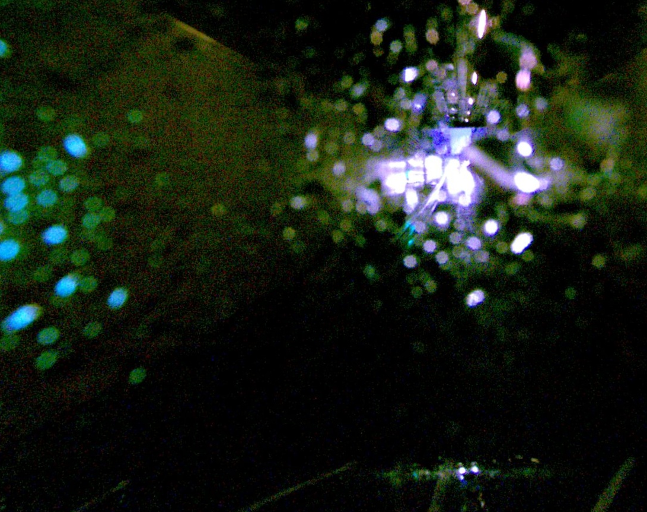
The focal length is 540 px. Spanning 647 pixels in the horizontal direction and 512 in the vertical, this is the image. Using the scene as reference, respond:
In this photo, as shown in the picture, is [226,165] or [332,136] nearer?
[226,165]

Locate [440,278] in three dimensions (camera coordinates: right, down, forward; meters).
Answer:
(1.95, 0.40, 9.02)

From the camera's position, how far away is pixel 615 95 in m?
6.81

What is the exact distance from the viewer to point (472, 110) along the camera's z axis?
30.0 m

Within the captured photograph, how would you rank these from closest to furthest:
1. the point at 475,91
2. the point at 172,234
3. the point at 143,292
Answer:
the point at 143,292, the point at 172,234, the point at 475,91

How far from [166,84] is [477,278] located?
5570 mm

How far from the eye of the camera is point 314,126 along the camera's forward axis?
9.70 meters

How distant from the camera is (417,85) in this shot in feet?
64.1

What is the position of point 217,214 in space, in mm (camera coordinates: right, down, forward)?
(-1102, -463, 6213)

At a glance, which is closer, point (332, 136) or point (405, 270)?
point (405, 270)

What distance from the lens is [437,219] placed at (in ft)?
61.3

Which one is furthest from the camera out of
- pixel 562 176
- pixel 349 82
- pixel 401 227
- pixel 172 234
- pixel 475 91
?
pixel 475 91

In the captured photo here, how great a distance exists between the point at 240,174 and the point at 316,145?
3387 millimetres

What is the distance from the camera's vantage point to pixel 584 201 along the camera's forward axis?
895 centimetres

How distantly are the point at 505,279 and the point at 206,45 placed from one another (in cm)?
551

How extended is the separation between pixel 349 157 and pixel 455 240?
3.43 m

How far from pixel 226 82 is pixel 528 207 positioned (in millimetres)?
13726

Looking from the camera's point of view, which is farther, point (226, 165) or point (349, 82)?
point (349, 82)

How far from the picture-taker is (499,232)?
1454cm

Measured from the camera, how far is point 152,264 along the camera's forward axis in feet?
16.7

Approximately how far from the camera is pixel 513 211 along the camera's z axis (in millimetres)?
19627

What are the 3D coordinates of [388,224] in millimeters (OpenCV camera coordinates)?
(2065, -978, 17487)

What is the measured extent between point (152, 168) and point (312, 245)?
16.5ft
